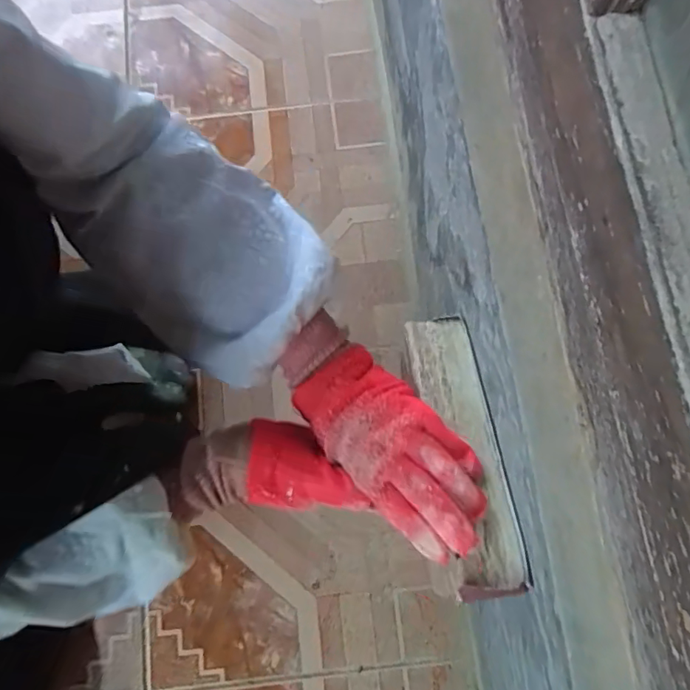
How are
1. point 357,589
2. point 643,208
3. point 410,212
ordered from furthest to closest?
point 410,212
point 357,589
point 643,208

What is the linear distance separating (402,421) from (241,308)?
137 mm

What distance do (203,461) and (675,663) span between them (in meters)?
0.29

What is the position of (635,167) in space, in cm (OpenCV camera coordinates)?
(11.7, -7.1, 20.3)

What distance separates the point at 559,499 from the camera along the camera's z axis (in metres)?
0.28

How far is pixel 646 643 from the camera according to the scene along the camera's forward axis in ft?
0.78

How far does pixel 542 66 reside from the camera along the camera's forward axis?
0.875 ft

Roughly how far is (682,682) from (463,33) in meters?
0.38

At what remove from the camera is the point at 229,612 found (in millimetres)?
479

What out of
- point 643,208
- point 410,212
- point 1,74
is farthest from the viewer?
point 410,212

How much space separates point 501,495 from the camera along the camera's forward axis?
32.1cm

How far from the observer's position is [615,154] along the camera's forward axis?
213 mm

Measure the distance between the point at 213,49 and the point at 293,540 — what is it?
574 mm

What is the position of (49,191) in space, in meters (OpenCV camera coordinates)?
(-0.171, -0.089, 0.292)

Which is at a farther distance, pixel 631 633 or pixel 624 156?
pixel 631 633

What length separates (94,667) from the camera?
47.0cm

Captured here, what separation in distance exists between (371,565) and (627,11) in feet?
1.49

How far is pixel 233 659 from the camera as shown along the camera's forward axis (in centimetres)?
46.8

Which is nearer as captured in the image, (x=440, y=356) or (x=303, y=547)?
(x=440, y=356)

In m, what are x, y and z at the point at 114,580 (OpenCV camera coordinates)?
(-0.166, 0.170, 0.364)

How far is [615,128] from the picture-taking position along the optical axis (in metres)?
0.21

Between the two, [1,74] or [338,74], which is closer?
[1,74]

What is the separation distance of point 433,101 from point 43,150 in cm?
27.7
